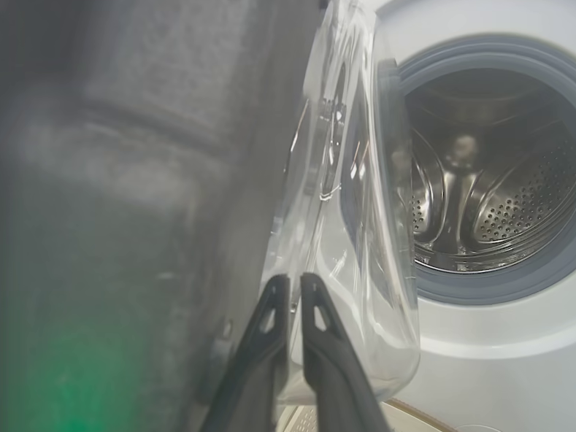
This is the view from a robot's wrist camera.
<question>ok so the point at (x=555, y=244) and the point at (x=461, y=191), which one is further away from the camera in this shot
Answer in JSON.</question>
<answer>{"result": "point at (x=461, y=191)"}</answer>
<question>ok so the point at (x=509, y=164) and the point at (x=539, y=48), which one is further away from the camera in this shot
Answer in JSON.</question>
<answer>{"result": "point at (x=509, y=164)"}</answer>
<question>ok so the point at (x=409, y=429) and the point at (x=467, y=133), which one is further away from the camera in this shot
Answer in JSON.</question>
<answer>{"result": "point at (x=467, y=133)"}</answer>
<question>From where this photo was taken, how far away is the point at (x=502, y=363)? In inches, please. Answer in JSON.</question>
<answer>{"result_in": 18.8}</answer>
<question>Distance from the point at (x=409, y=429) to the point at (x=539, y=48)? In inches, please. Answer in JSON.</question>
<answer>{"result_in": 21.1}</answer>
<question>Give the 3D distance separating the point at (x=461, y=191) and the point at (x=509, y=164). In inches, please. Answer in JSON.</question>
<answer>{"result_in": 4.2}</answer>
